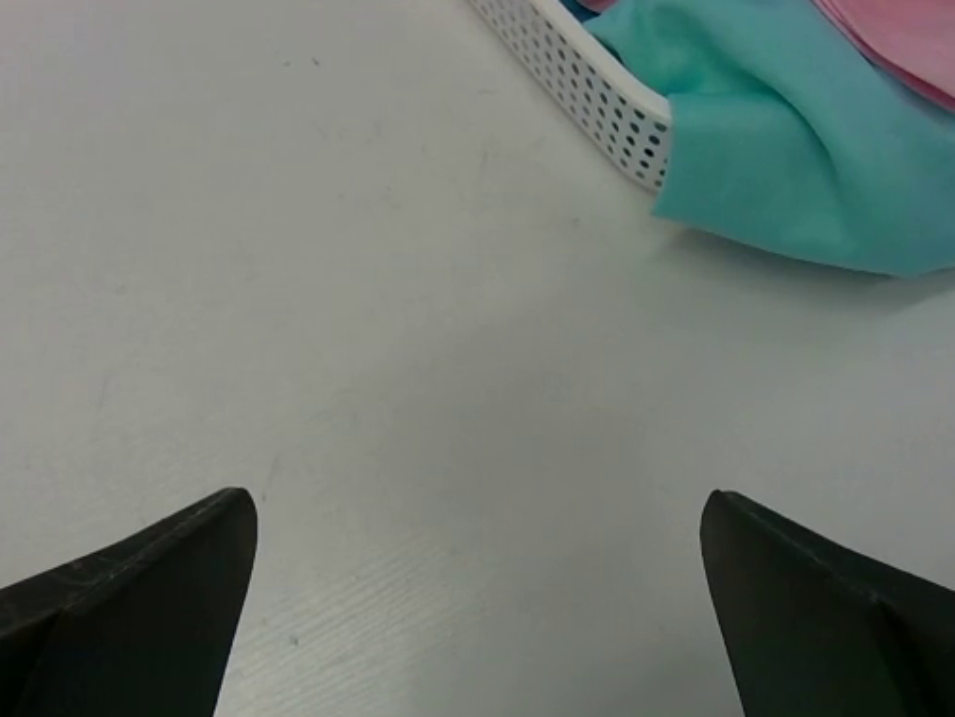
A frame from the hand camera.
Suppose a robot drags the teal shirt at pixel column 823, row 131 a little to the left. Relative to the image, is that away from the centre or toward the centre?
toward the centre

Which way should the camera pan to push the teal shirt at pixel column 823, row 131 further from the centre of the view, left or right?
left

